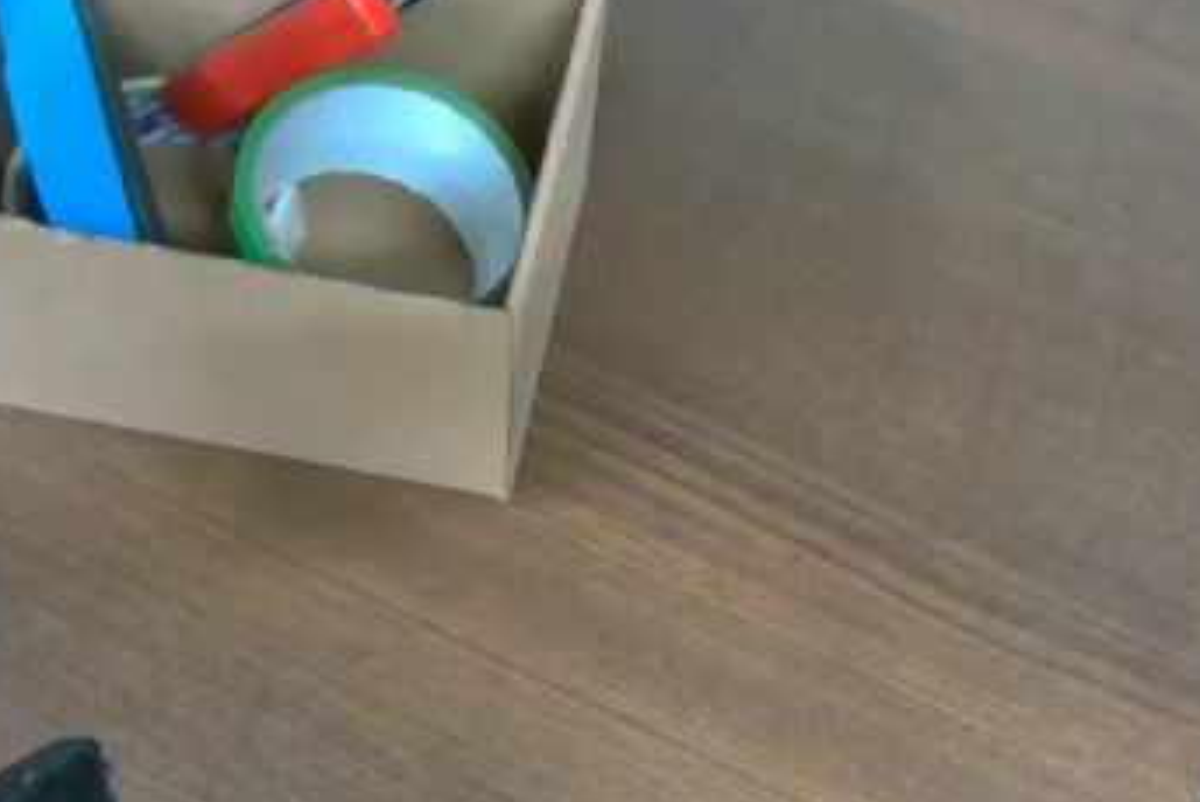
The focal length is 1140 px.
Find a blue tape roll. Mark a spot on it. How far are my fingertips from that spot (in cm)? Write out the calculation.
Where the fingertips would meet: at (669, 798), depth ≈ 9.5 cm
Blue tape roll: at (71, 117), depth ≈ 31.0 cm
Forward = object depth - fingertip depth = 31.0 - 9.5 = 21.5 cm
Right of the fingertips ≈ -16.5 cm
Down from the fingertips ≈ -10.7 cm
Distance = √(forward² + right² + down²) = √(21.5² + (-16.5)² + (-10.7)²) = 29.1 cm
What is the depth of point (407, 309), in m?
0.269
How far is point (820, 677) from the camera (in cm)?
34.3
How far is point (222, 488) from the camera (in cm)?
34.6
